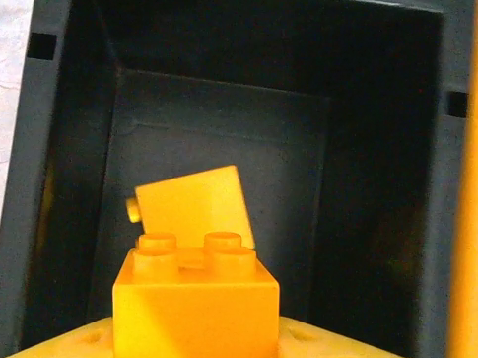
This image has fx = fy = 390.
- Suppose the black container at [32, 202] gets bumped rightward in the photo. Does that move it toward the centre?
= yes
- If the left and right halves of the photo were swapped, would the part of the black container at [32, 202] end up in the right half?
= yes
